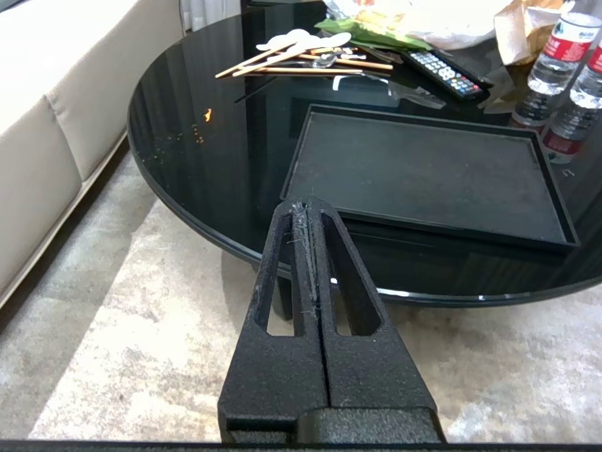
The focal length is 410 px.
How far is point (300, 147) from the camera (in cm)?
63.2
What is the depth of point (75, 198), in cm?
103.1
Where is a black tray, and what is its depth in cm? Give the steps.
Position in the image: (421, 173)
Edge pixels: (295, 152), (559, 193)
Size in pixels = √((559 - 295)² + (193 - 152)²) = 267 px
Physical size ≈ 36.1 cm
Distance = focal length × physical size / size in pixels = 410 × 36.1 / 267 = 55.4 cm
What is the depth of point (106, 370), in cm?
85.4
